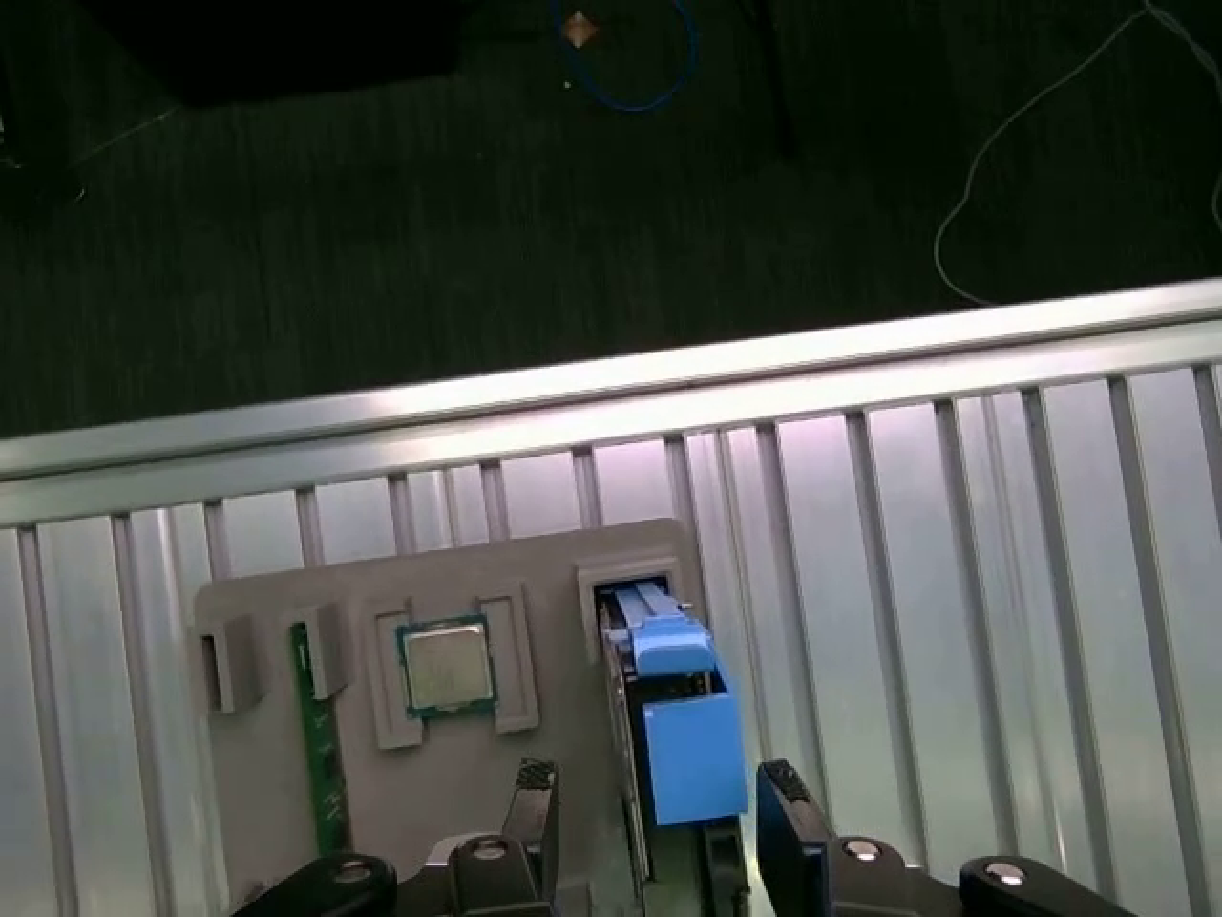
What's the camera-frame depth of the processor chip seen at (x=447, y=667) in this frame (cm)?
about 30 cm
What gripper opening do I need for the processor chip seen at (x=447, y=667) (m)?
about 0.03 m
